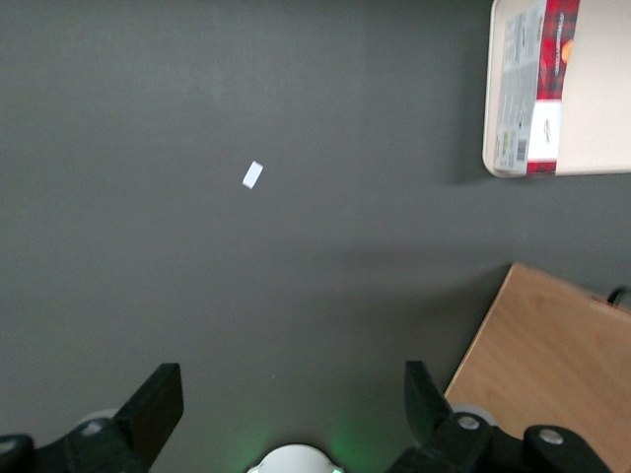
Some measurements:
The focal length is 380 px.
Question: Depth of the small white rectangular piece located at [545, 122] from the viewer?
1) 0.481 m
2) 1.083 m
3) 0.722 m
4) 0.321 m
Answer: 1

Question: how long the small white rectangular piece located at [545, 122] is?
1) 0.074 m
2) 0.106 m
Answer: 1

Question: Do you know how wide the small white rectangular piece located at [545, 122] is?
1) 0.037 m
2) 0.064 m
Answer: 1

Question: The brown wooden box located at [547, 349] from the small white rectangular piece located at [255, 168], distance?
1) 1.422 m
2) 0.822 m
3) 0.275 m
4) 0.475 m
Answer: 4

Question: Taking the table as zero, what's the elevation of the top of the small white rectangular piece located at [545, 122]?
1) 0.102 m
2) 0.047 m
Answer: 1

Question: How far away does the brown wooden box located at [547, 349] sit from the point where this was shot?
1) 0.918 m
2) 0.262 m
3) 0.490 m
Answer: 3

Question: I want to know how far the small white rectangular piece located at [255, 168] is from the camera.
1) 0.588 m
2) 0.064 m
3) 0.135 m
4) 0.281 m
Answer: 1

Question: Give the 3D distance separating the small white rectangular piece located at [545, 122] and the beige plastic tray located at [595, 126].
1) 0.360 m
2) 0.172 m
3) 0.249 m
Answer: 2

